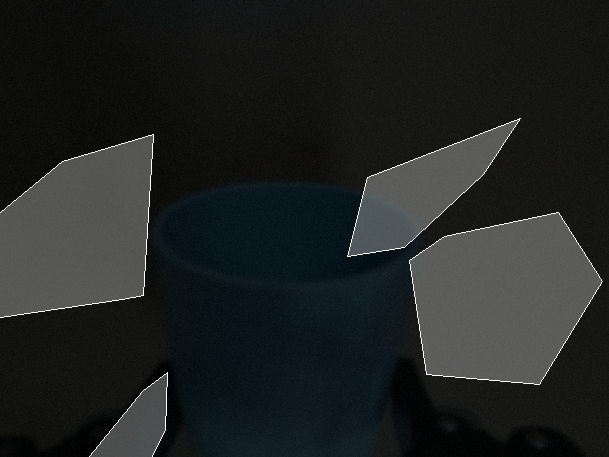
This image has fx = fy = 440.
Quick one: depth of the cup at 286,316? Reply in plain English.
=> Around 10.6 centimeters.
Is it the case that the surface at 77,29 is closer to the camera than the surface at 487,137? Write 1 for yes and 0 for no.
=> 1
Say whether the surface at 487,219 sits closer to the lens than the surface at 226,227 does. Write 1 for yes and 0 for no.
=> 0
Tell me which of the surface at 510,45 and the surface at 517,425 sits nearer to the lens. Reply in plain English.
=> The surface at 510,45, it seems.
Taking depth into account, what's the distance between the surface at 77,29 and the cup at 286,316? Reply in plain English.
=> Roughly 13.7 centimeters.
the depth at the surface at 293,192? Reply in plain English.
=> It's roughly 16.2 centimeters from the lens.
